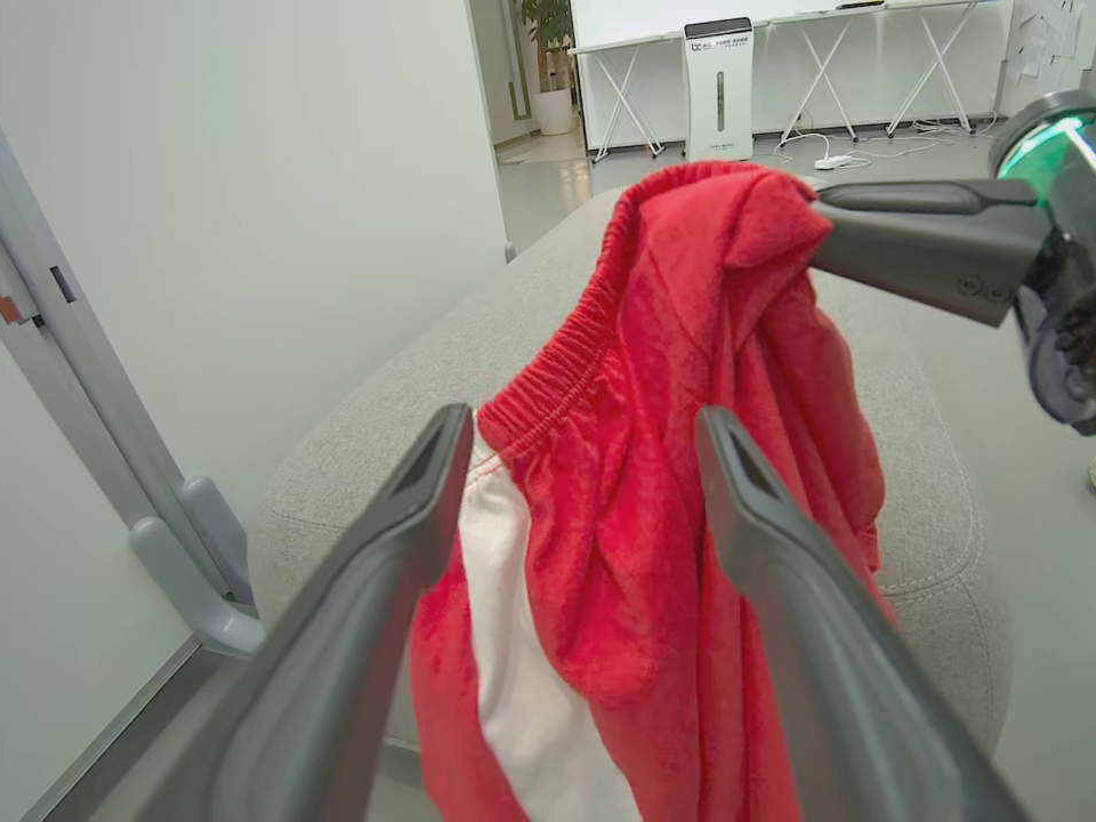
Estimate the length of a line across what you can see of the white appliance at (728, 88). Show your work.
Actual span ≈ 32.9 cm
Edges: (686, 89), (751, 88)
Span in pixels = √((751 - 686)² + (89 - 88)²) = 65 px
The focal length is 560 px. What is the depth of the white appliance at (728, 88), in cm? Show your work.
Depth = focal length · actual span / span in pixels = 560 · 32.9 / 65 = 283.4 cm
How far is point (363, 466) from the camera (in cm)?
43.7
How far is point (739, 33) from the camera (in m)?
2.67
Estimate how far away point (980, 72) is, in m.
2.85
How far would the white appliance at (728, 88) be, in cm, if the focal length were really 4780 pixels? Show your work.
Depth = focal length · actual span / span in pixels = 4780 · 32.9 / 65 = 2419.4 cm
